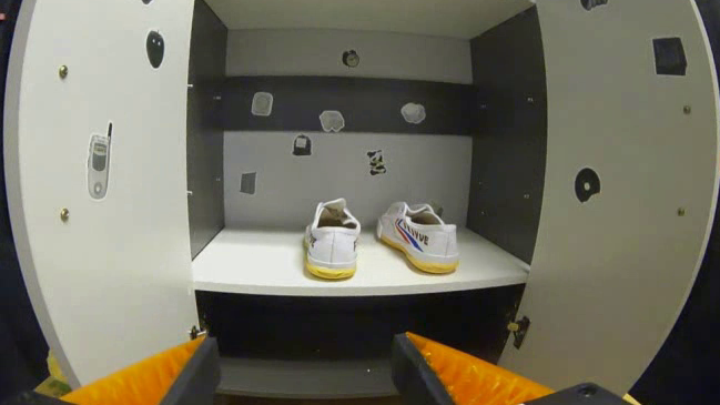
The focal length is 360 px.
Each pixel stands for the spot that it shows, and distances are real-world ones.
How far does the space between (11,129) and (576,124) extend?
50.4 cm

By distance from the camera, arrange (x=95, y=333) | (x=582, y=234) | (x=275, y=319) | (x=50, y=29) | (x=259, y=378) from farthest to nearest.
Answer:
(x=275, y=319) > (x=259, y=378) > (x=582, y=234) > (x=95, y=333) > (x=50, y=29)

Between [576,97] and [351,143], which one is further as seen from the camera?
[351,143]

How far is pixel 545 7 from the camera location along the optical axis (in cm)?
36.4

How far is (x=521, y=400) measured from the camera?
0.294 ft

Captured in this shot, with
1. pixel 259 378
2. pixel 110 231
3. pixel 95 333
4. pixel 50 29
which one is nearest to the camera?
pixel 50 29

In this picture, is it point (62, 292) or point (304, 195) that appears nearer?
point (62, 292)

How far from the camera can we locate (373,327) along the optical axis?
0.616m

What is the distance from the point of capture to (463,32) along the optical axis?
23.42 inches

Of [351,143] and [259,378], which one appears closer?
[259,378]

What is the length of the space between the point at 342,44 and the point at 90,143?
54.4cm

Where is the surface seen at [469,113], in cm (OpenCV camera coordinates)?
(22.5, -19.5, 66.8)

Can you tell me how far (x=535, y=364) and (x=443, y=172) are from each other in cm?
44.0

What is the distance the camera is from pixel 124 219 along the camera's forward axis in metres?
0.241

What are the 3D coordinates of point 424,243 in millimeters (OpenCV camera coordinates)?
(87, 63, 468)

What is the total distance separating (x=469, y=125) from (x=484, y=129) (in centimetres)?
5.9

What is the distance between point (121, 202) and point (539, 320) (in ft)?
1.608

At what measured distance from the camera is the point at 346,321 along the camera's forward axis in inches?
25.07

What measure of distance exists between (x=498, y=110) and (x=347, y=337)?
1.675 feet

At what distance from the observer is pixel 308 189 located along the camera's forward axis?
66.7 centimetres

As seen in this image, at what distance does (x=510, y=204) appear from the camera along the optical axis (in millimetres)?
530

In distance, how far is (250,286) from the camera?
390 millimetres

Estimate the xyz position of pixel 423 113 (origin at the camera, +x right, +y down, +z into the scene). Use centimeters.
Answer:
(12.6, -19.1, 66.0)
